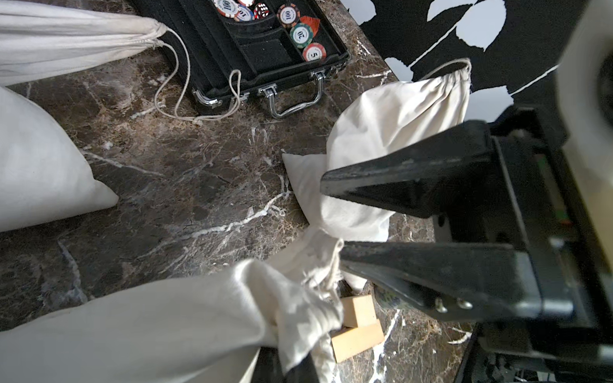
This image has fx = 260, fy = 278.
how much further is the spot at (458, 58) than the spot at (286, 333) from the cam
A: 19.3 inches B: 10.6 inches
A

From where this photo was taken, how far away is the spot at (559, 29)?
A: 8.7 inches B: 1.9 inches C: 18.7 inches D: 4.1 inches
C

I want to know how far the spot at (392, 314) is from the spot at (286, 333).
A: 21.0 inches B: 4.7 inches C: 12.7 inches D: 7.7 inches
C

